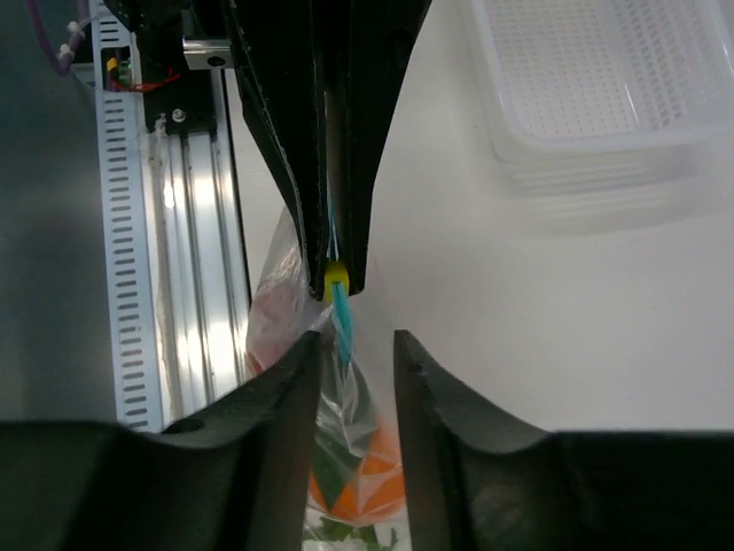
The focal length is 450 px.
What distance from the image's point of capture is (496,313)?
0.472 m

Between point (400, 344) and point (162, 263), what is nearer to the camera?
point (400, 344)

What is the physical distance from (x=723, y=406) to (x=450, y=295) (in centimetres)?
32.4

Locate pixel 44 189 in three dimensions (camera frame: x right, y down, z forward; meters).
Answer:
(-0.319, -0.088, 0.439)

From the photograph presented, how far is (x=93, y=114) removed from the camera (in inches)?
18.17

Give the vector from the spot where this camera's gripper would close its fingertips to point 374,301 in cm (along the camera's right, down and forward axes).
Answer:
(1.1, 0.2, 30.9)

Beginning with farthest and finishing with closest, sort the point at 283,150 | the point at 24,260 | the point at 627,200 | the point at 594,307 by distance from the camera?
the point at 627,200 > the point at 594,307 > the point at 24,260 > the point at 283,150

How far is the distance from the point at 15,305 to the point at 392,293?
0.357 metres

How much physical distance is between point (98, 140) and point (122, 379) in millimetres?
244

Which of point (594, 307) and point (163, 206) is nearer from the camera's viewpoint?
point (163, 206)

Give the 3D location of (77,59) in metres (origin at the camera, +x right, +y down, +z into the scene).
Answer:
(-0.309, -0.235, 0.474)

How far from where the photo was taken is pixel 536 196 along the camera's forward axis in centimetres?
50.8

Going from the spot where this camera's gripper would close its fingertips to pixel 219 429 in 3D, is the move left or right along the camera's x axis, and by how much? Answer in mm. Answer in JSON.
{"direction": "left", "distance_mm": 20}

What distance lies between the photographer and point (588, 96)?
543mm

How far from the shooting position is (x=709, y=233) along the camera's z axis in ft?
1.735

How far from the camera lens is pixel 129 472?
3.2cm

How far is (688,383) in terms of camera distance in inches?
19.02

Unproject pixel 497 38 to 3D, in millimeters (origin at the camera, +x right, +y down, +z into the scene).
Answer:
(159, -295, 545)

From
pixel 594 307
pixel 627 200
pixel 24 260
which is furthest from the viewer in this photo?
pixel 627 200

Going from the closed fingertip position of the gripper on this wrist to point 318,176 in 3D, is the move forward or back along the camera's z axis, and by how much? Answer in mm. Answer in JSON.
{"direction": "back", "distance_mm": 21}

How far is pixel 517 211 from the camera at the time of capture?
19.74 inches

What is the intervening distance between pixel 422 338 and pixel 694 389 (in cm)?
30.7

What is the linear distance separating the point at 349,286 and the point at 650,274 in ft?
1.586

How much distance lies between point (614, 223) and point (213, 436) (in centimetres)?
55.0

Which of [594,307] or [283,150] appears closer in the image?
[283,150]

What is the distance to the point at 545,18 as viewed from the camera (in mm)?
560

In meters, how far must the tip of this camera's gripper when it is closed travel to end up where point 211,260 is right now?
0.334
